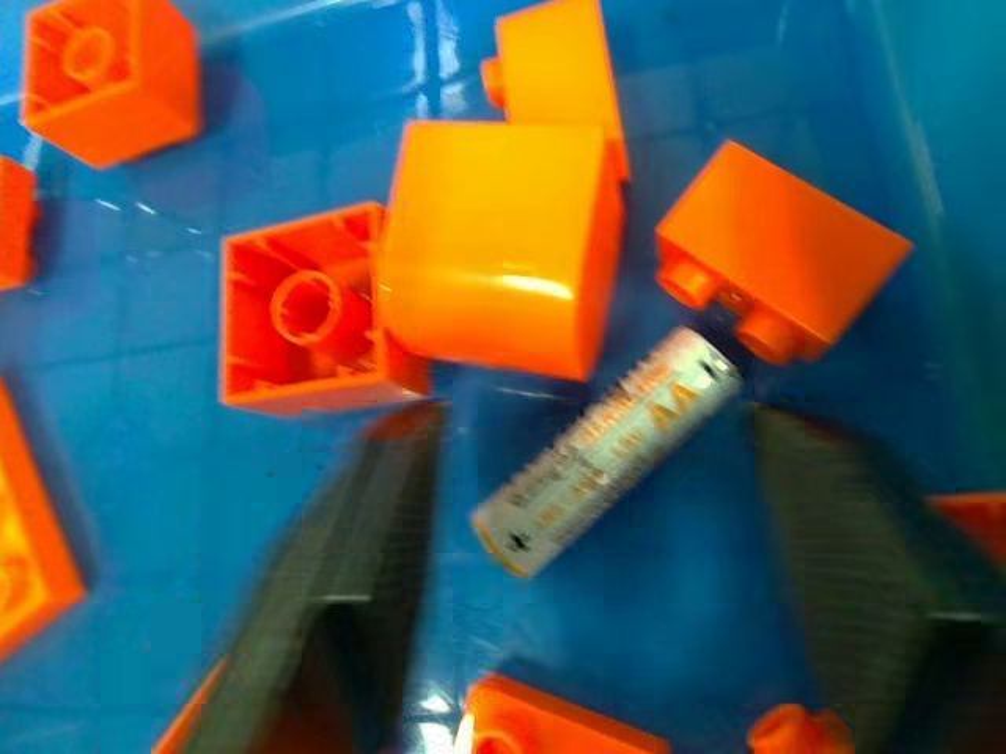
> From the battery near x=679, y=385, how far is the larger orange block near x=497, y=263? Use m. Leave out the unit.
0.035
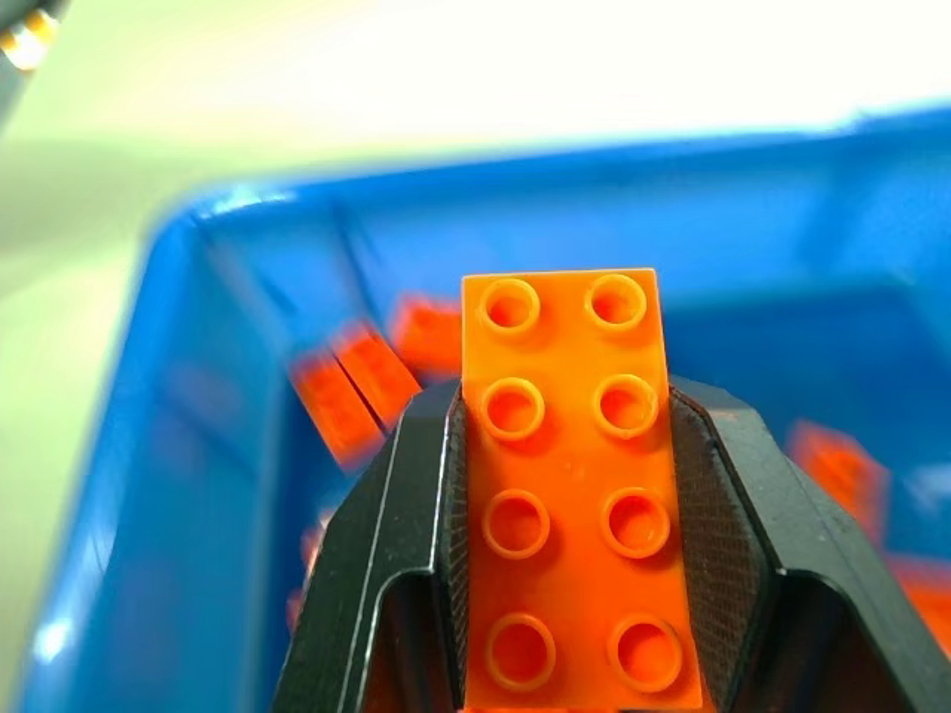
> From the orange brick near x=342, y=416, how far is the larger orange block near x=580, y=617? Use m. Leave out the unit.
0.103
